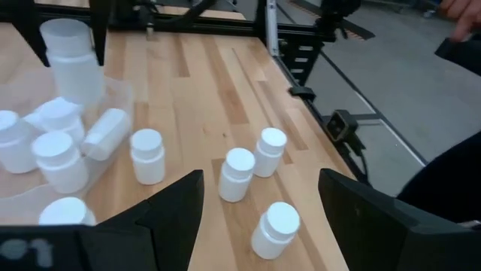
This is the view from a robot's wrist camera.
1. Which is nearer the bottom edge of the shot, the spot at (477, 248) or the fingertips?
the spot at (477, 248)
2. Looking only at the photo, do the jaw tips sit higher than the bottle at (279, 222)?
yes
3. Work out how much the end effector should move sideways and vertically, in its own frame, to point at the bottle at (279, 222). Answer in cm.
2.8 cm to the right / 10.9 cm down
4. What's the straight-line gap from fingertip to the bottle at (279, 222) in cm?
15.5 cm
